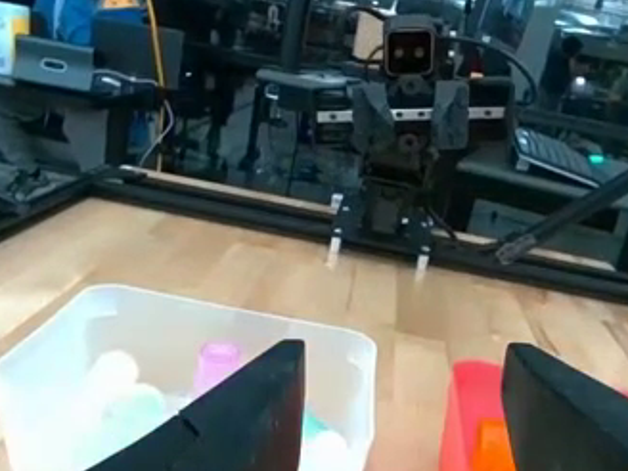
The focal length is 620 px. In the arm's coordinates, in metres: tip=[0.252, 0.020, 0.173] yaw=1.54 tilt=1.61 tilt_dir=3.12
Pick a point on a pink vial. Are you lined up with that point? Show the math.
Pink vial: pixel (221, 353)
Going straight down, the gripper lands: below the image
Gap right in the image ≈ -0.068 m
Gap up in the image ≈ 0.259 m
Image right, in the arm's axes = (cos(yaw), sin(yaw)) = (cos(1.54), sin(1.54)) = (0.031, 1.000)
Image up, in the arm's axes = (-sin(yaw), cos(yaw)) = (-1.000, 0.031)
Move = gap right × image right + gap up × image up = -0.068 × (0.031, 1.000) + 0.259 × (-1.000, 0.031) = (-0.261, -0.060) m
New position = tip + move = (0.252, 0.020) + (-0.261, -0.060) = (-0.009, -0.040) m
Distance to move = √((-0.261)² + (-0.060)²) = 0.268 m
Lined up (within 0.02 m)? 0.268 ≥ 0.02, so no
